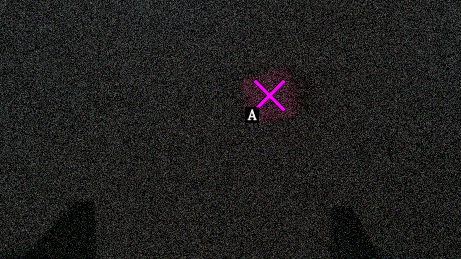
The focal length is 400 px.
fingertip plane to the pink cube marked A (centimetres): 34
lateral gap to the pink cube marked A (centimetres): right by 5
